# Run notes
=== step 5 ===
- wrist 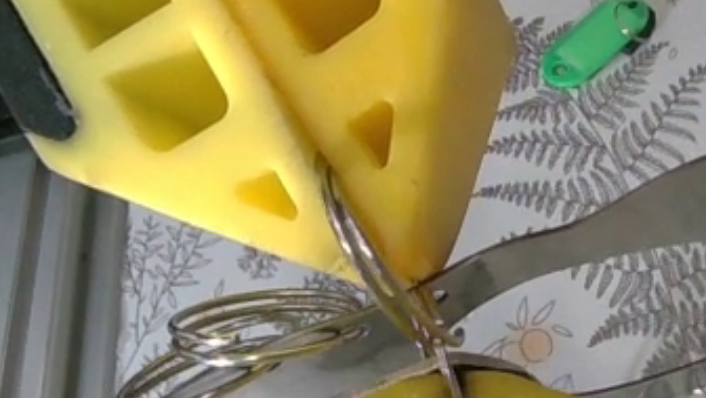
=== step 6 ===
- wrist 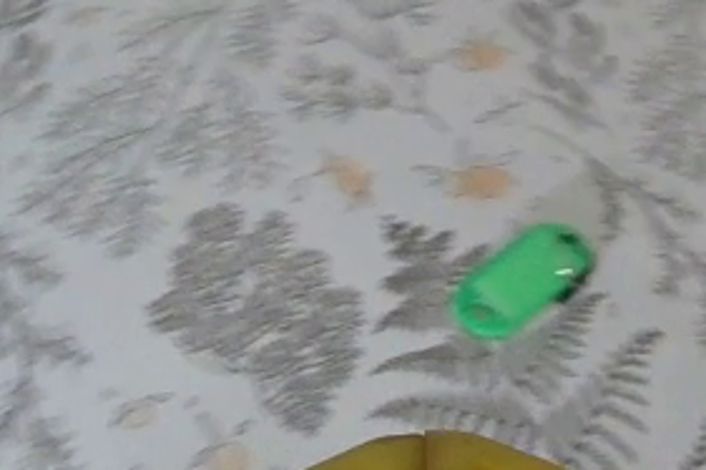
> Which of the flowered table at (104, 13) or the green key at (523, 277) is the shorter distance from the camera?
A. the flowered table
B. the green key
B.
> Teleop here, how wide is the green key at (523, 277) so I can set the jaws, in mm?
22 mm.
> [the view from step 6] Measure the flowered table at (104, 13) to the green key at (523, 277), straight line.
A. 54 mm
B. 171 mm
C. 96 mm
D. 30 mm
B.
